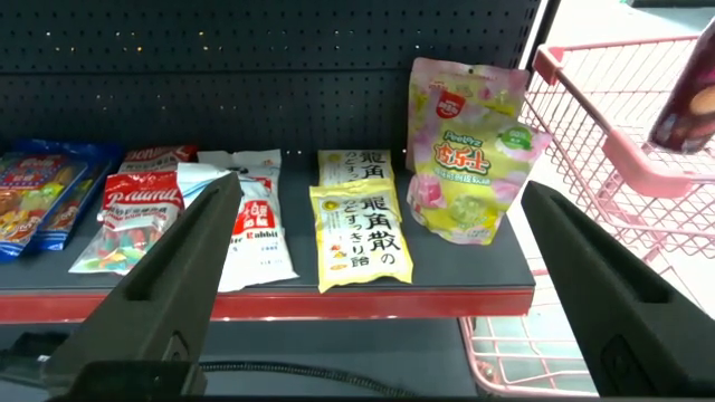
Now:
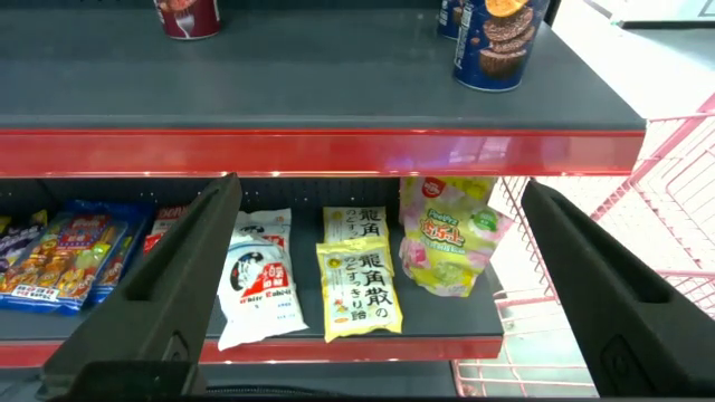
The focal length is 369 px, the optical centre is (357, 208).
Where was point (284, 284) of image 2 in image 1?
[269, 224]
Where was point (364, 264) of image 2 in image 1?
[366, 206]
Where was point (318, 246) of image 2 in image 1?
[312, 189]
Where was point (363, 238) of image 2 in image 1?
[365, 180]
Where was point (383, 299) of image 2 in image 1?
[390, 244]
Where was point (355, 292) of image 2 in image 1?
[356, 236]
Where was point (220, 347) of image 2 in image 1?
hidden
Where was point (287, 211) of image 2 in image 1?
[276, 153]
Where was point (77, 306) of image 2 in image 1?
[16, 251]
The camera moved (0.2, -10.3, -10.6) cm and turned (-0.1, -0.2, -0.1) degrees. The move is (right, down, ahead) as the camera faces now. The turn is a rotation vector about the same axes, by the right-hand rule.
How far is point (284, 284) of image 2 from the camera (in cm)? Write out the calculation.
Same point in image 1: (269, 224)
Lens distortion: small
With the camera's turn undone = (269, 224) rotated by (0.1, 0.2, 0.1) degrees = (270, 223)
Shift in y = 223 − 284 = -61 px
Pixels from centre = 223 − 208 = 15 px
Depth = (focal length × move down − pixels from centre × move ahead) ÷ shift = (369 × (-10.3) − 15 × (-10.6)) ÷ (-61) = (-3800.7 − (-159)) ÷ (-61) = -3641.7 ÷ (-61) = 59.7 cm
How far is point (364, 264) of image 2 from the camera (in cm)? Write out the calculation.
Same point in image 1: (366, 206)
Lens distortion: small
With the camera's turn undone = (366, 206) rotated by (0.1, 0.2, 0.1) degrees = (367, 205)
Shift in y = 205 − 264 = -59 px
Pixels from centre = 205 − 208 = -3 px
Depth = (focal length × move down − pixels from centre × move ahead) ÷ shift = (369 × (-10.3) − (-3) × (-10.6)) ÷ (-59) = (-3800.7 − 31.8) ÷ (-59) = -3832.5 ÷ (-59) = 65.0 cm
